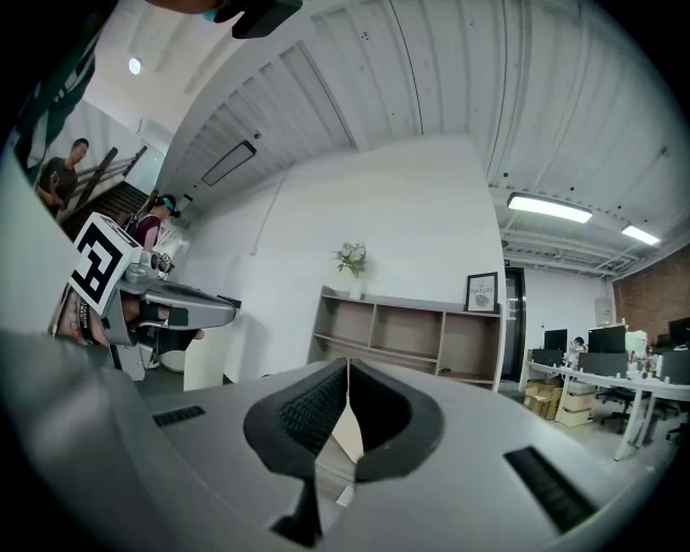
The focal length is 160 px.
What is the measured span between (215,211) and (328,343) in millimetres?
3680

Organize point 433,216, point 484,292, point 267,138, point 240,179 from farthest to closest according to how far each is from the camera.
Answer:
point 240,179
point 267,138
point 433,216
point 484,292

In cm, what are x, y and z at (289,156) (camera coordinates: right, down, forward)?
(-72.8, -156.8, 181.2)

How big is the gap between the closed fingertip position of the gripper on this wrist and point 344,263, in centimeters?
81.1

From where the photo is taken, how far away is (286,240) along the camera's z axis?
1422mm

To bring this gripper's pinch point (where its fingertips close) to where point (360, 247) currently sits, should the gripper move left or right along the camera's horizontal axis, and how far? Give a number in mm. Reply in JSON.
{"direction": "right", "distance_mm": 95}

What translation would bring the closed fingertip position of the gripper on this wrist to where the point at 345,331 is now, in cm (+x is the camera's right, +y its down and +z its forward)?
(1.1, 27.9, 83.8)

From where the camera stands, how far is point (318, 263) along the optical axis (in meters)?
1.187

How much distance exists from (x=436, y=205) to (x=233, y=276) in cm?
205.7

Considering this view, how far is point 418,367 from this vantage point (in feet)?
2.364

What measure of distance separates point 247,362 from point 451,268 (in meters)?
1.685

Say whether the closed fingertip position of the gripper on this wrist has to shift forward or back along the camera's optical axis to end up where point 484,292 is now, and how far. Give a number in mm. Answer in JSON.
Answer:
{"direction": "forward", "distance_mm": 546}

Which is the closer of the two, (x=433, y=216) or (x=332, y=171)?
(x=433, y=216)

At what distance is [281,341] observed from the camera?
1.115 m

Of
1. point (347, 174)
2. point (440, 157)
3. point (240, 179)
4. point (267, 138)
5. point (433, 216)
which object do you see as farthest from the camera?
point (240, 179)

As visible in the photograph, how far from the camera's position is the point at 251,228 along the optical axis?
5.865 feet

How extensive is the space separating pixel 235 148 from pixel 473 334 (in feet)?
8.425

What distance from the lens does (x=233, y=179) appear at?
226.6 centimetres

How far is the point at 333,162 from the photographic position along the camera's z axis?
5.071 feet

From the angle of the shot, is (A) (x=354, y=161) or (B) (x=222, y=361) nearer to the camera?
(B) (x=222, y=361)

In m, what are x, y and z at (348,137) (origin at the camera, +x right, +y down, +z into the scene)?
(0.042, -1.510, 1.467)

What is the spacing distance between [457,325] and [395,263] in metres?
0.484

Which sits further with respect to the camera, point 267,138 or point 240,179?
point 240,179

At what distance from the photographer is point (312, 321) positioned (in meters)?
1.061

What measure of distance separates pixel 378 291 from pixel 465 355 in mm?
574

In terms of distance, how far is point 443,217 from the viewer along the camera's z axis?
91.0 centimetres

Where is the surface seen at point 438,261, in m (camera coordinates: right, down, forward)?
(0.530, -0.083, 0.853)
